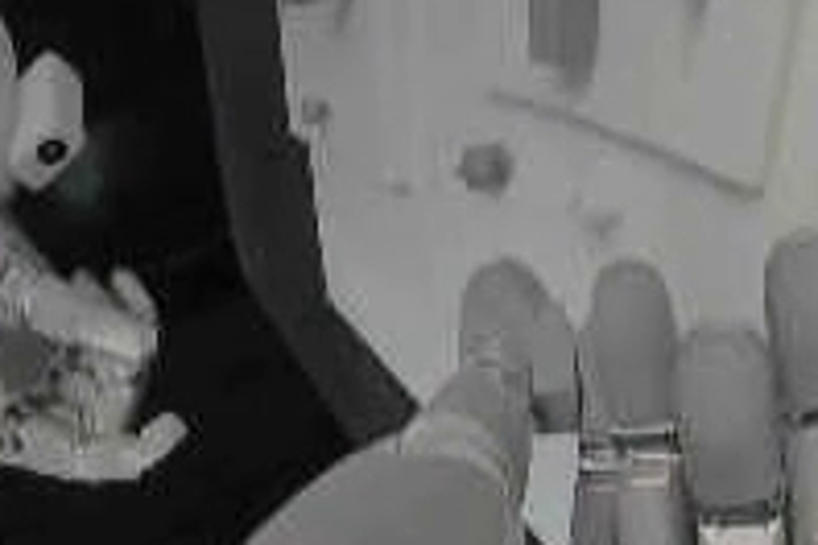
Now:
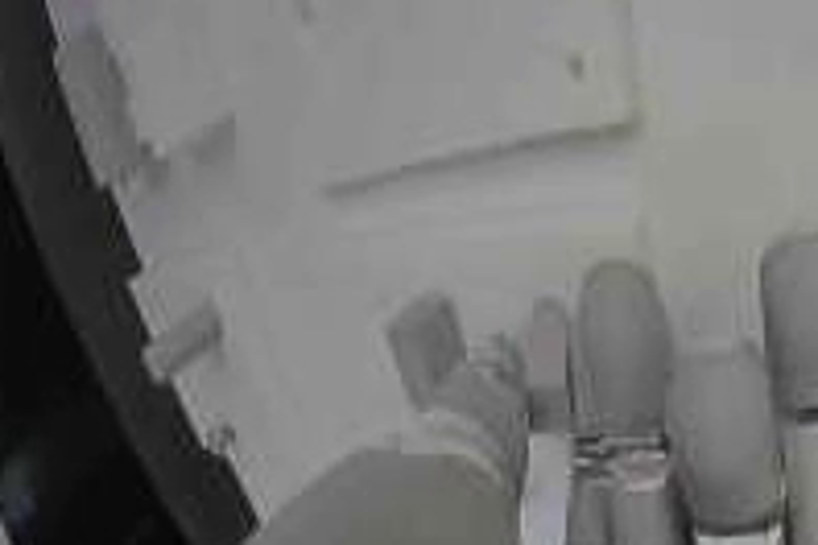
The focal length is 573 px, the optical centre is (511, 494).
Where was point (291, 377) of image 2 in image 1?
[407, 55]
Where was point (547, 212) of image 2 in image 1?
out of view
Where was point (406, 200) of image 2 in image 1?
out of view
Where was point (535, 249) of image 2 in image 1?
out of view
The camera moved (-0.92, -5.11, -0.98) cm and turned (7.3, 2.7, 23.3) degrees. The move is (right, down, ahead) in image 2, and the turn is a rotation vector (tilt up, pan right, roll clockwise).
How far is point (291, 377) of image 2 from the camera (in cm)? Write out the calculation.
In image 1: (407, 55)
Lens distortion: too large to triangulate
Depth by eye ≈ 24.2 cm
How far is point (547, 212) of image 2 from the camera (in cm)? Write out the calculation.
In image 1: out of view, so can't triangulate
Depth by eye ≈ 12.9 cm
